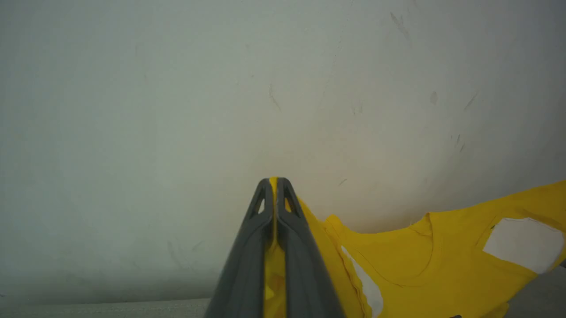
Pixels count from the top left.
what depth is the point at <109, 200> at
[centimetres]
roughly 27.6 centimetres
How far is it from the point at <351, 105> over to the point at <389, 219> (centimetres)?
roughly 21.4 centimetres
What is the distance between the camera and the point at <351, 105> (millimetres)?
roughly 256 millimetres
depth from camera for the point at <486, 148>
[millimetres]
roughly 313 millimetres
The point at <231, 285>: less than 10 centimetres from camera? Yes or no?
yes
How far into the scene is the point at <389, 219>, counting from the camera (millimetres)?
roughly 356 millimetres
